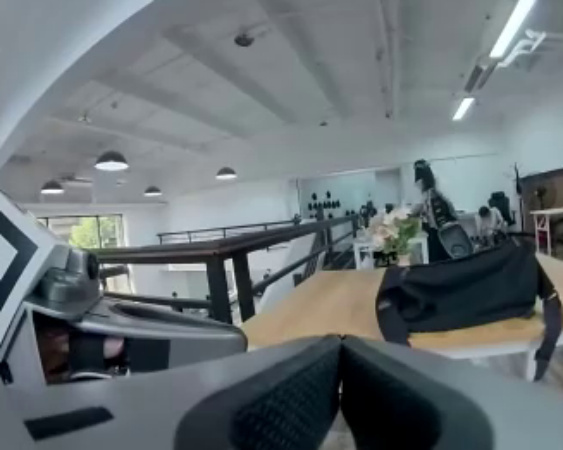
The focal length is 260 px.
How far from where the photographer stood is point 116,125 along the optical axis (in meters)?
4.702

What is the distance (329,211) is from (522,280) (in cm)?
498.6

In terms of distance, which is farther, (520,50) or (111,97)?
(111,97)

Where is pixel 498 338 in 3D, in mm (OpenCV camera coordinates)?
(468, 268, 429)

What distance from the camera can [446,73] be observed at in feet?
11.862

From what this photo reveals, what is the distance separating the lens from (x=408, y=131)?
16.039 feet

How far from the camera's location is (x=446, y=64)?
336.2cm

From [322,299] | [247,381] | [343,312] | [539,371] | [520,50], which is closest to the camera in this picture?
[247,381]

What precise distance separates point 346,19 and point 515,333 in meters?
3.667

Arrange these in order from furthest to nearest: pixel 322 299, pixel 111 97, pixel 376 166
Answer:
pixel 376 166 > pixel 111 97 > pixel 322 299

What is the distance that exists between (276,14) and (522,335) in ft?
11.791

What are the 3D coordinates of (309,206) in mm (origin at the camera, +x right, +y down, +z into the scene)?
(579, -404, 5520)

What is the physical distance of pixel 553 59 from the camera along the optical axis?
2047 millimetres

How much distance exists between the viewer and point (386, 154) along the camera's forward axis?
5.015 m

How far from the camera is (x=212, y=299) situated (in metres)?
0.977

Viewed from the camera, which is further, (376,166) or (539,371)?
(376,166)

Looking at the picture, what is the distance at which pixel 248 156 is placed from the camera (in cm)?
585.8

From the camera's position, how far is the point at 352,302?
0.860 metres

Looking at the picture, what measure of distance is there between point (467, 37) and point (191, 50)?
3935mm

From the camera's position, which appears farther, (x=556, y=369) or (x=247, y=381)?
(x=556, y=369)

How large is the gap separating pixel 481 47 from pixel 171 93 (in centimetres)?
522.2

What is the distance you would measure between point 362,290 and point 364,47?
3777 mm

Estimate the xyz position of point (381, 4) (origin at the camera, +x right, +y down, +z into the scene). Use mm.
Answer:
(1012, -2526, 2231)
